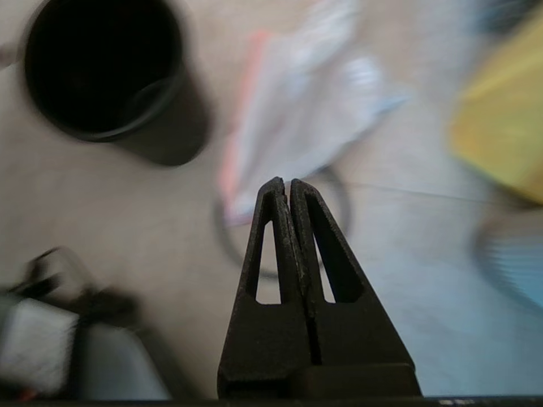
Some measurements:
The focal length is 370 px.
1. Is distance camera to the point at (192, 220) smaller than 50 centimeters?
Nope.
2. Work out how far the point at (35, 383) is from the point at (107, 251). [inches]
12.5 inches.
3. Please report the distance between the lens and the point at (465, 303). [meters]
0.663 meters.
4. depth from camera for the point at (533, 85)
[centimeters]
51.3 centimeters.
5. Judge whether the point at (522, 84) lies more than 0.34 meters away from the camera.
Yep.
